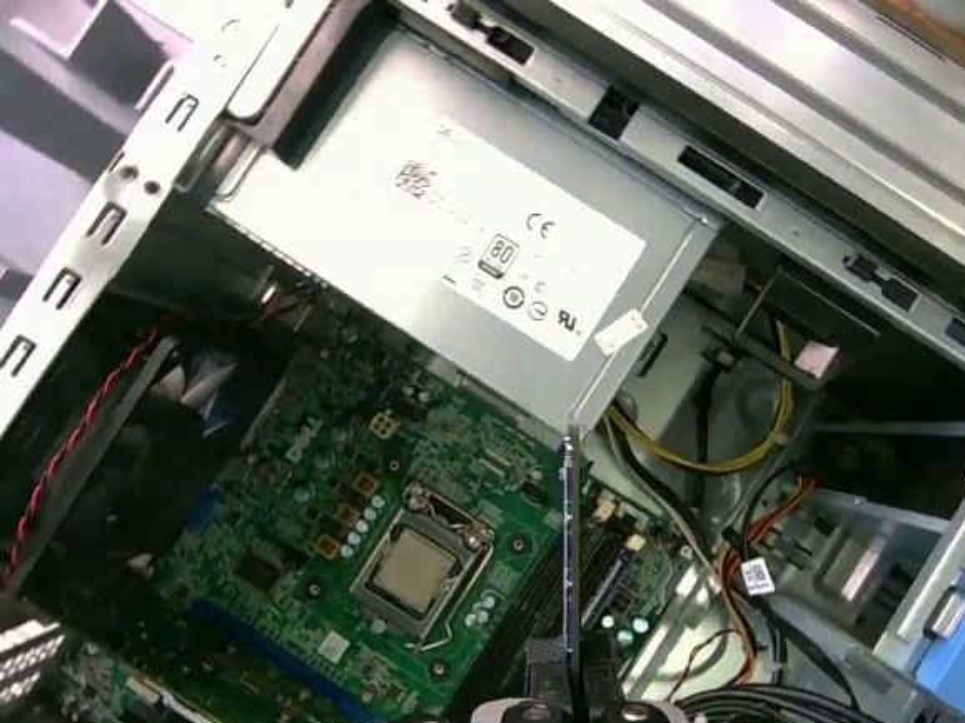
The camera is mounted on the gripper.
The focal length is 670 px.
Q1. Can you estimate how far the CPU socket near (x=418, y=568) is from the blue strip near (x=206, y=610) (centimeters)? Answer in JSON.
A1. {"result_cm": 10.7}

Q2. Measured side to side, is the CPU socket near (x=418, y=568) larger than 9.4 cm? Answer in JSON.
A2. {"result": false}

